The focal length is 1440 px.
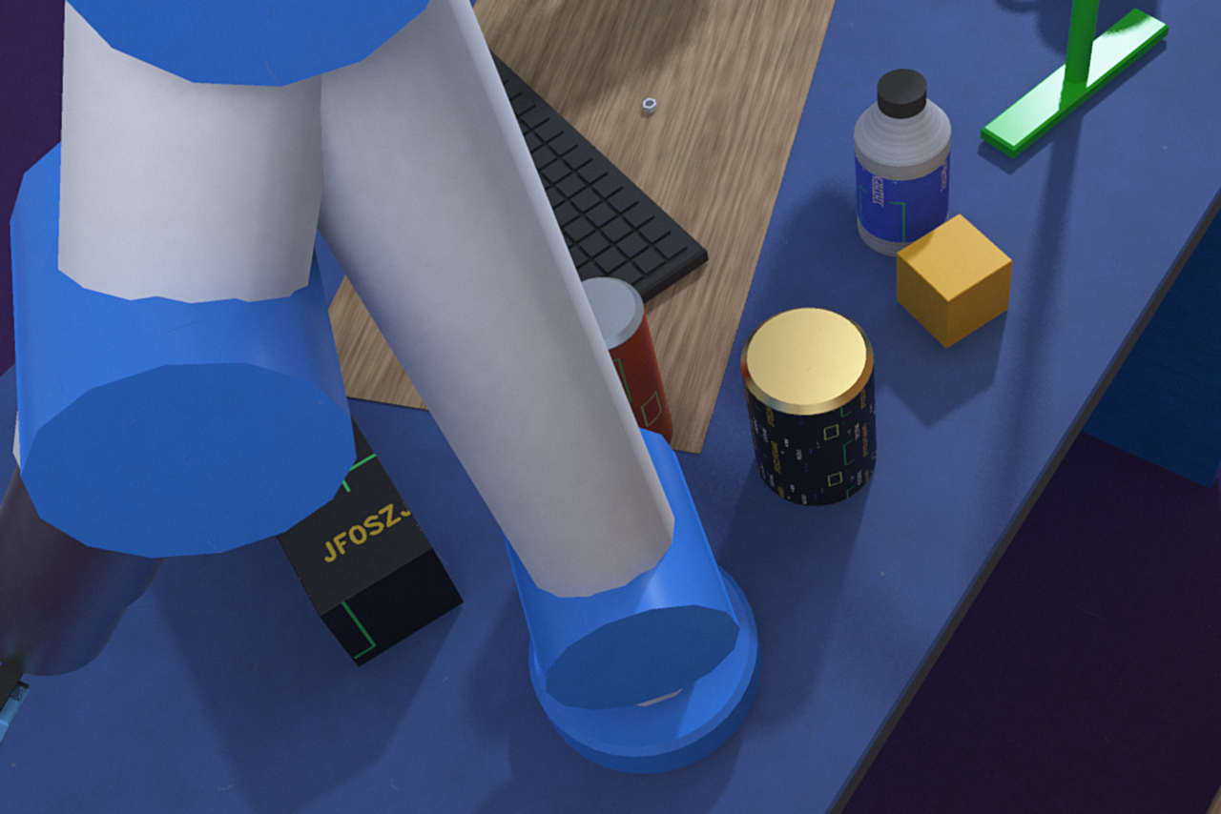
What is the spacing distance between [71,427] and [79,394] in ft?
0.05

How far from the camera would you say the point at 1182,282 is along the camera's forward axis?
4.841ft

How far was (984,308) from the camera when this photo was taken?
914 mm

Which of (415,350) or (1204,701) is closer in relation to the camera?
(415,350)

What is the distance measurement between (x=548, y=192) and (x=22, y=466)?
646 millimetres

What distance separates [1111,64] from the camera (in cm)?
101.7

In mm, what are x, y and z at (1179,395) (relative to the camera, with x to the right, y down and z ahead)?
(637, -13, 1617)

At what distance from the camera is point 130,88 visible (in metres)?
0.38

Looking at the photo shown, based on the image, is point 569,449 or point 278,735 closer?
point 569,449

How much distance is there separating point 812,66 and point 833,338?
1.150 ft

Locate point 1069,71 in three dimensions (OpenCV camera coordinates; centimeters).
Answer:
(32.0, -23.4, 100.6)

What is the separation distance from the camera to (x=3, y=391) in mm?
1041

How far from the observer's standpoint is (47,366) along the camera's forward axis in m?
0.42

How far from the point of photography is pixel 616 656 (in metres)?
0.69

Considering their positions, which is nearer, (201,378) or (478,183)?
(201,378)

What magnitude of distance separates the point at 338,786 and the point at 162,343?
483mm

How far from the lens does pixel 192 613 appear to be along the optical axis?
2.986ft
